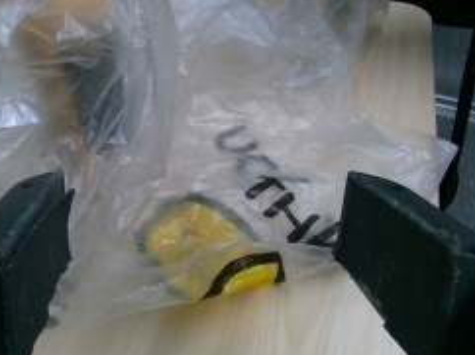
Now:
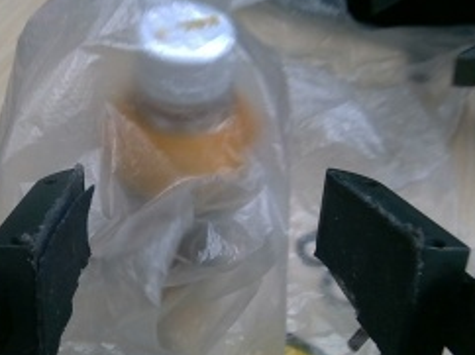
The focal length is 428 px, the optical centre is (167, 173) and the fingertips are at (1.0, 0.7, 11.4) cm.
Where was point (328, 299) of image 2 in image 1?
[235, 168]
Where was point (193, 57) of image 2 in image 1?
out of view
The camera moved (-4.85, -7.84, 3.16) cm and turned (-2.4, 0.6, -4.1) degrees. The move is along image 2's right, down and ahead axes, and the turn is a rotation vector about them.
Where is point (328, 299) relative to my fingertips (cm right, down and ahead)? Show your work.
Same point in image 1: (235, 168)
Lens distortion: small
With the camera's turn undone = (235, 168) rotated by (2.4, -0.6, 4.1) degrees = (231, 155)
Disparity in y = 155 - 299 = -144 px
Pixels from centre = 155 - 173 = -18 px
Depth = (focal length * move down - pixels from centre * move ahead) / disparity = (428 * (-7.84) - (-18) * 3.16) / (-144) = (-3355.52 - (-56.88)) / (-144) = -3298.64 / (-144) = 22.9 cm
Right of the camera = (x - centre x) * depth / focal length = (328 - 167) * 22.9 / 428 = 8.6 cm
Down from the camera = (y - centre y) * depth / focal length = (299 - 173) * 22.9 / 428 = 6.7 cm
From the fingertips = (right, down, depth) - fingertips = (8.6, 6.7, 22.9) - (1.0, 0.7, 11.4) = (7.6, 6.0, 11.5) cm
If I closed now, would that point be between the fingertips? no
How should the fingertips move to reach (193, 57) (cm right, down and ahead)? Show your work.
Same point in image 1: out of view, so can't triangulate
Estimated depth: about 11.6 cm
Right of the camera = (x - centre x) * depth / focal length = (193 - 167) * 11.6 / 428 = 0.7 cm
Down from the camera = (y - centre y) * depth / focal length = (57 - 173) * 11.6 / 428 = -3.1 cm
From the fingertips = (right, down, depth) - fingertips = (0.7, -3.1, 11.6) - (1.0, 0.7, 11.4) = (-0.3, -3.8, 0.2) cm
If I closed now, would that point be between the fingertips? no
